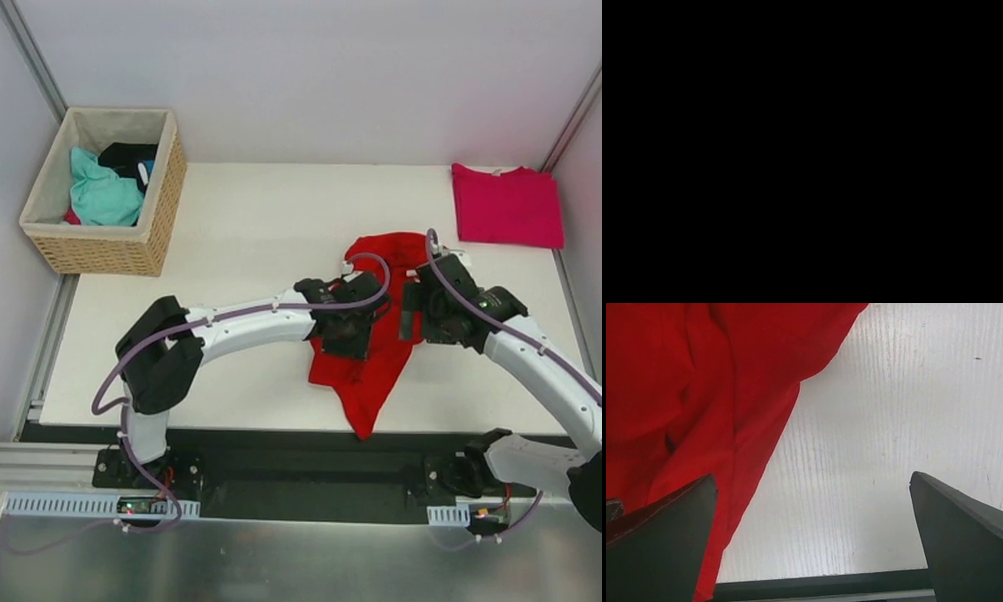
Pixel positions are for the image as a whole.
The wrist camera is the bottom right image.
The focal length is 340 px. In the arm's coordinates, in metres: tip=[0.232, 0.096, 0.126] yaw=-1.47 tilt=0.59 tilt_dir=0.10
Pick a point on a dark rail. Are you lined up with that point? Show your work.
Dark rail: pixel (885, 594)
Where the gripper would land: (813, 420)
Error right in the image ≈ 0.066 m
Error up in the image ≈ -0.169 m
Image right, in the arm's axes = (cos(yaw), sin(yaw)) = (cos(-1.47), sin(-1.47)) = (0.101, -0.995)
Image up, in the arm's axes = (-sin(yaw), cos(yaw)) = (0.995, 0.101)
Move = error right × image right + error up × image up = 0.066 × (0.101, -0.995) + (-0.169) × (0.995, 0.101) = (-0.161, -0.083) m
Goal = tip + move = (0.232, 0.096) + (-0.161, -0.083) = (0.071, 0.013) m
Length of the move = √((-0.161)² + (-0.083)²) = 0.181 m
Lined up (within 0.02 m)? 0.181 ≥ 0.02, so no
